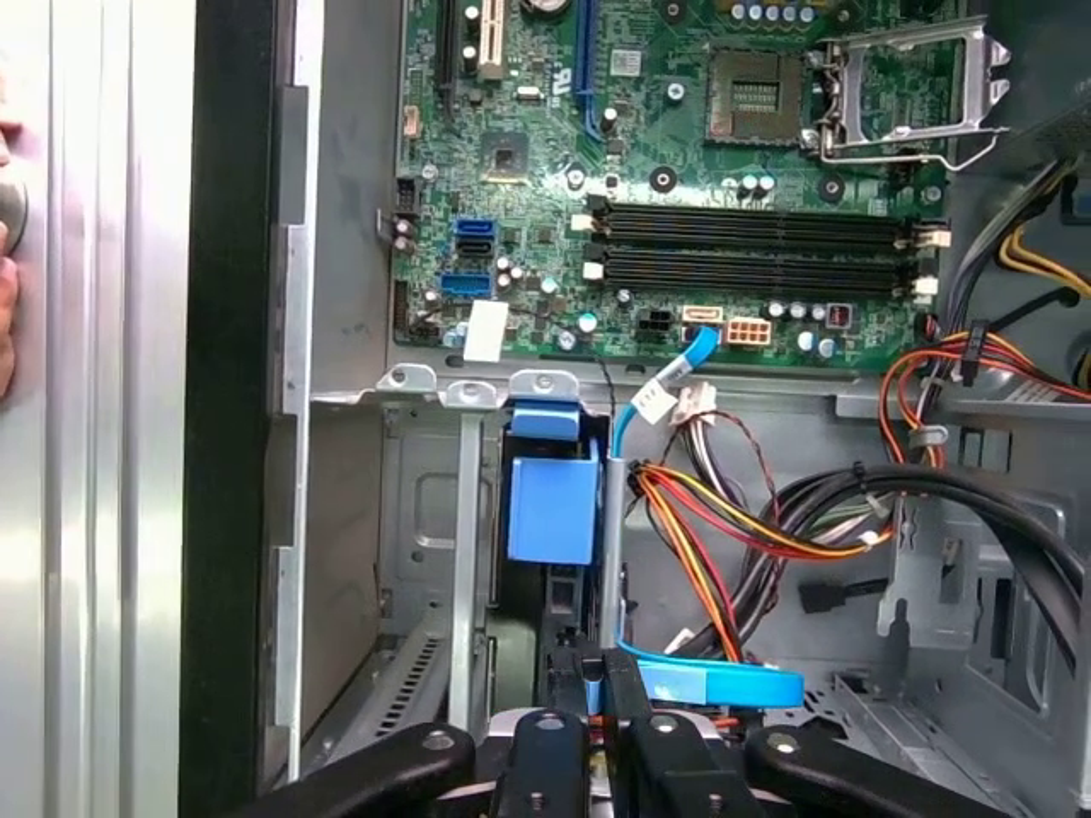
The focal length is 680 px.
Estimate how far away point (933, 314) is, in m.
0.29
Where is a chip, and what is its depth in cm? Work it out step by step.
Pixel: (756, 86)
Edges: (709, 95), (801, 99)
Size in the image = sqrt((801 - 709)^2 + (99 - 95)^2) = 92 px
True size ≈ 4.0 cm
Distance from the camera = focal length * true size / size in the image = 680 * 4.0 / 92 = 29.6 cm
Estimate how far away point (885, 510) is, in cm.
27.5
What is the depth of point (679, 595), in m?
0.32
